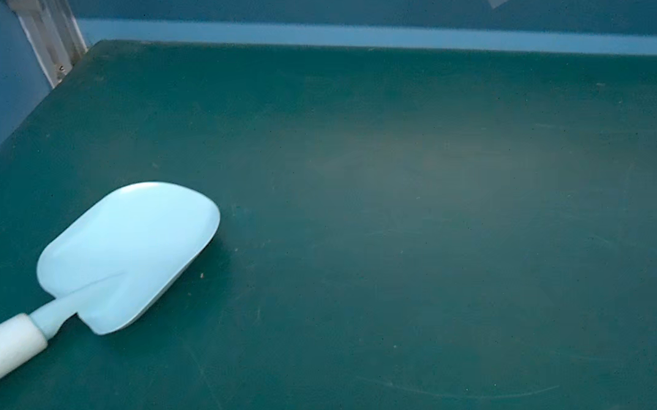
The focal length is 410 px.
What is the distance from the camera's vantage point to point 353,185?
0.853 feet

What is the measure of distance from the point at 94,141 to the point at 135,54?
0.127 meters

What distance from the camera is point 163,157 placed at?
0.283 metres

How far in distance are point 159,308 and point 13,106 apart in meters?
0.276

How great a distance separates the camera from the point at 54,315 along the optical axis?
0.581 ft

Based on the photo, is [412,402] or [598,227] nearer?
[412,402]

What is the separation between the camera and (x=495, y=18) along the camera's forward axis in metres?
0.410

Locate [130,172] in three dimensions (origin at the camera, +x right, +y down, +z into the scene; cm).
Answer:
(-12.6, -1.7, 27.2)

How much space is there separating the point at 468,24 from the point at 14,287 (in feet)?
1.334

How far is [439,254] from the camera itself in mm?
217

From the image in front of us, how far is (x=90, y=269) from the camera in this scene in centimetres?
19.3

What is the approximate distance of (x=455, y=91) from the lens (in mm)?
345

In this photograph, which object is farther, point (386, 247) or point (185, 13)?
point (185, 13)

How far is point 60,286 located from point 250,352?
3.64 inches

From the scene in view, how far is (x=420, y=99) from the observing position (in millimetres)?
336

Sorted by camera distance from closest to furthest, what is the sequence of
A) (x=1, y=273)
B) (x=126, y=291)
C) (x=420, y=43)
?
(x=126, y=291), (x=1, y=273), (x=420, y=43)

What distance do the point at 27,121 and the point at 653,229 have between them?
1.382 ft

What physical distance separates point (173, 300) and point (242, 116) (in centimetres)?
15.8

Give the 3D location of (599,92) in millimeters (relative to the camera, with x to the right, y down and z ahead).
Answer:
(220, -82, 346)

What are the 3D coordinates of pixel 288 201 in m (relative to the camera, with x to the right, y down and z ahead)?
(-0.024, 0.000, 0.249)

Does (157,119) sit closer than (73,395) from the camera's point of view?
No

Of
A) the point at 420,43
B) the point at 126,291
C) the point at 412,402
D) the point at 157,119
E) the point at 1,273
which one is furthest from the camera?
the point at 420,43

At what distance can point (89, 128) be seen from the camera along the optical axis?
309 millimetres
